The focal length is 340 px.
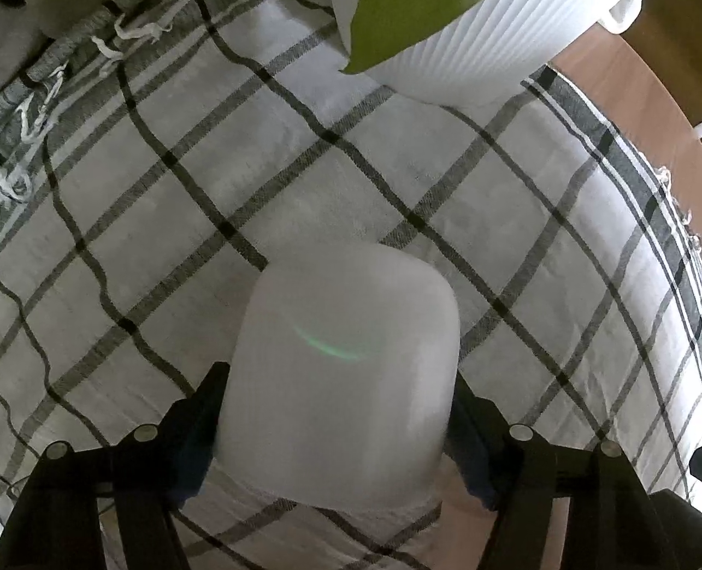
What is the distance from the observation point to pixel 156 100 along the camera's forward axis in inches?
5.43

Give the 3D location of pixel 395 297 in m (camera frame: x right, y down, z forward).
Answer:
(0.010, 0.003, 0.077)

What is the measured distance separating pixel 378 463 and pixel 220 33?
0.21 meters

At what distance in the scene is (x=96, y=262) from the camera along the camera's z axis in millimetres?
127

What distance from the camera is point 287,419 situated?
68mm

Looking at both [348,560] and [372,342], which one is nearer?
[372,342]

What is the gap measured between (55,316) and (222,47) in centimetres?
17.1

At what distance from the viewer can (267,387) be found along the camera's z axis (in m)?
0.07

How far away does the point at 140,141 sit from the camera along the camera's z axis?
0.14 metres

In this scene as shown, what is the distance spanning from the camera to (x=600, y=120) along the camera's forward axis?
15.4cm

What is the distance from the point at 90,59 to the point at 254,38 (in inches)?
4.05

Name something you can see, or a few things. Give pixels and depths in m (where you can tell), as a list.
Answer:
- white ribbed plant pot (490, 3)
- checked cloth (446, 194): 0.145 m
- frosted white cup (342, 379): 0.070 m

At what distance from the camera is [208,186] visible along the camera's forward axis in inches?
5.36

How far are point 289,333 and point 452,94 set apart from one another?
5.49 inches

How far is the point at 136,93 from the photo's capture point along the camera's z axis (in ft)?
0.45

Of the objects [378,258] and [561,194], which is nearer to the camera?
[378,258]

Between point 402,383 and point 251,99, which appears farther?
point 251,99

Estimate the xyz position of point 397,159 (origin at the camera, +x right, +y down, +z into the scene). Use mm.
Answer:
(22, -57, 145)
